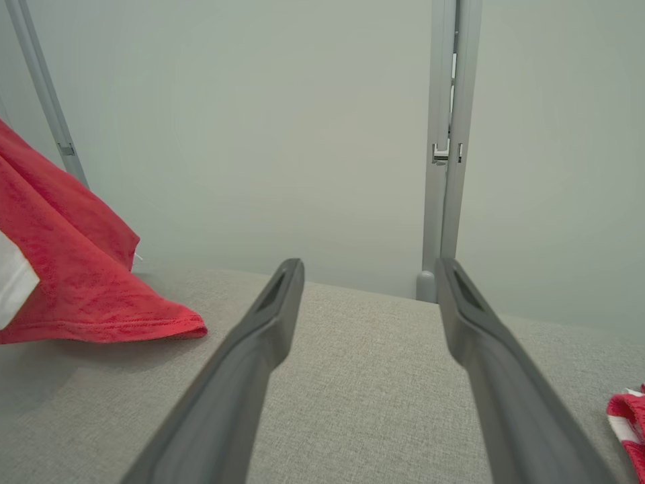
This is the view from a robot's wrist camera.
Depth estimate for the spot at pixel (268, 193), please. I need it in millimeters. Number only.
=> 751
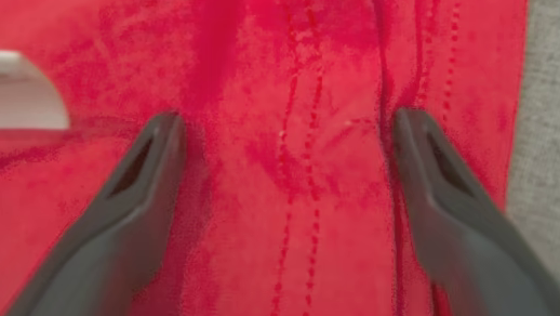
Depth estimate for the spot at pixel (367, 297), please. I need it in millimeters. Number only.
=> 94
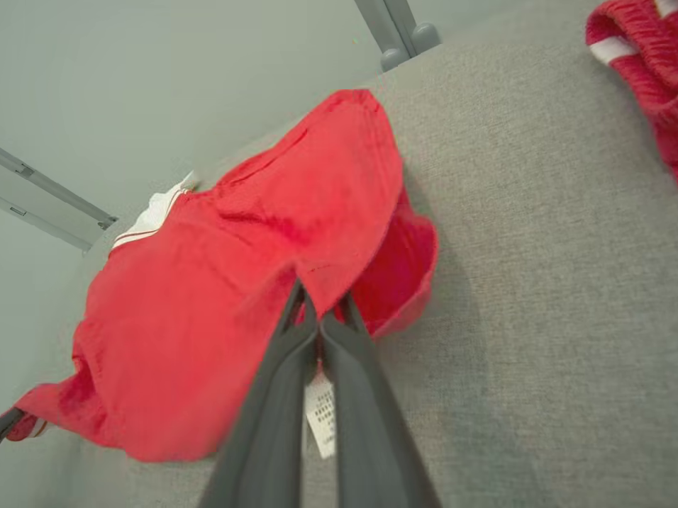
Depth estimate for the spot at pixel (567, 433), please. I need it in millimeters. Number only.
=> 129
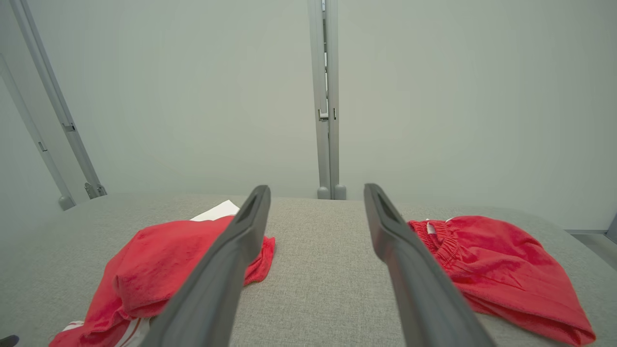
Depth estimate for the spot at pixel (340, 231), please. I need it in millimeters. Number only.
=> 379
